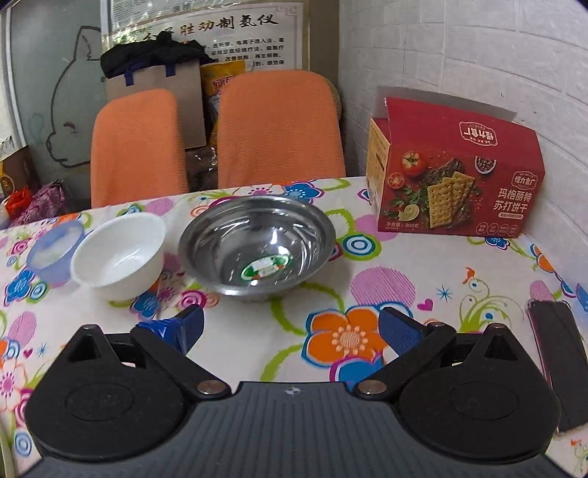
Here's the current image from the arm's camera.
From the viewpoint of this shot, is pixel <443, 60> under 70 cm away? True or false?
true
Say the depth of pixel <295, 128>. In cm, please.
77.1 cm
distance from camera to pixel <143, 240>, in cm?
28.3 cm
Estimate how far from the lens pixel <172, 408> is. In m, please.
0.045 m
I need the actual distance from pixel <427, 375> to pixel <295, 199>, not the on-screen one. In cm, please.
24.7 cm
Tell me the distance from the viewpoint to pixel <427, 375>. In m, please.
0.055 m
